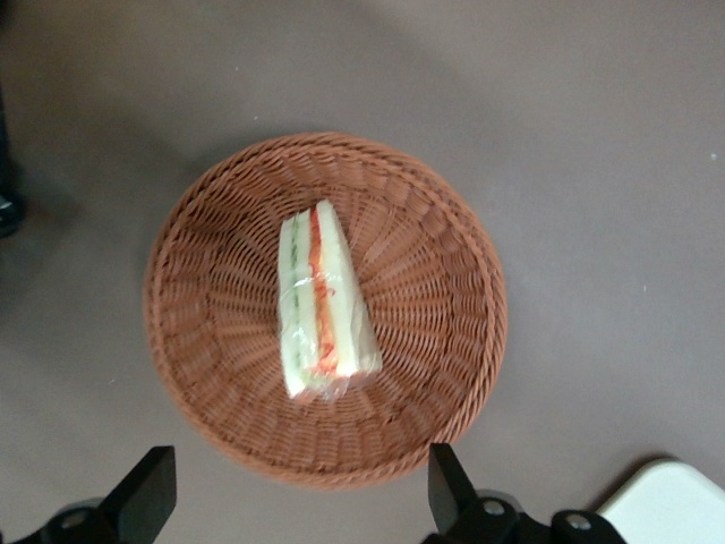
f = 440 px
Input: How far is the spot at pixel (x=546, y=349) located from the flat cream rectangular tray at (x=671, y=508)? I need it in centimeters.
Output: Roughly 20 centimeters.
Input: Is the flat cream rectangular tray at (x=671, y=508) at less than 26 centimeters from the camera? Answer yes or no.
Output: No.
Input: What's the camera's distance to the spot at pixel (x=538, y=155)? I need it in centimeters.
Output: Roughly 37 centimeters.
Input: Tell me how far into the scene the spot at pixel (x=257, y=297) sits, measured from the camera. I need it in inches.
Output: Roughly 15 inches.
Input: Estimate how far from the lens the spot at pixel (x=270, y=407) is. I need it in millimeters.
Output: Roughly 411 millimeters.
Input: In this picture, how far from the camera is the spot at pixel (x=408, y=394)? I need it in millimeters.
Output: Roughly 399 millimeters.
